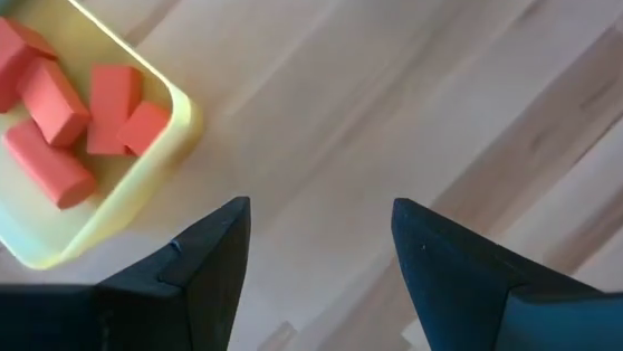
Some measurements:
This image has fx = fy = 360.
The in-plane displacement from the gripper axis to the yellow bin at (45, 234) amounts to 19.0 cm left and 8.7 cm down.
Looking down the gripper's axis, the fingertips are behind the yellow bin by 12.5 cm.
